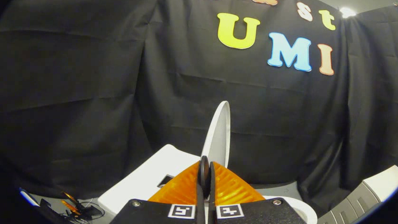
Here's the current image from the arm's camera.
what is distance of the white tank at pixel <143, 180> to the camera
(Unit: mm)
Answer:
319 millimeters.
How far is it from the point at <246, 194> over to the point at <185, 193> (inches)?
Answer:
Best guess: 1.6 inches.
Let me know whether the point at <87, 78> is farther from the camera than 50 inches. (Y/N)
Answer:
N
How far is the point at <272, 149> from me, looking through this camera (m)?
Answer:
Roughly 1.093 meters from the viewpoint.
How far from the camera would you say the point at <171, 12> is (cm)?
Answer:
89.9 centimeters.
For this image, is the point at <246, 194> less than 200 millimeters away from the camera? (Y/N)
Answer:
Y
